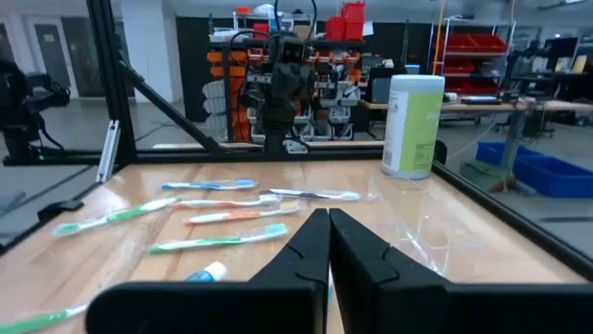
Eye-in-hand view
Q1. Depth to pixel (372, 84), please. [m]
A1. around 2.17 meters

Q2. Need to know if pixel (502, 168) is further from the camera than pixel (417, 246). (yes/no)
A2. yes

Q3. delta depth pixel (552, 32) vs pixel (544, 169) in m?
A3. around 1.56 meters

Q4. At what distance from the camera does pixel (16, 147) appear in m?
A4. around 0.69 meters

Q5. What distance is pixel (231, 224) from the camera at in m?
A5. around 0.47 meters

